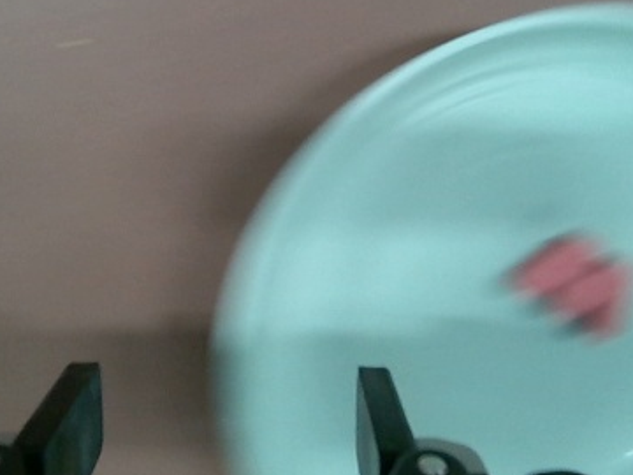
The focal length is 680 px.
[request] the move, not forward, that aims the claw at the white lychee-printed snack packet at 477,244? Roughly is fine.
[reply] This photo doesn't show any white lychee-printed snack packet.
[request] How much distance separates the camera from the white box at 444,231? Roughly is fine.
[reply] I'd need a view that shows the white box, and this one doesn't.
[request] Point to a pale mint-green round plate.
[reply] 414,257
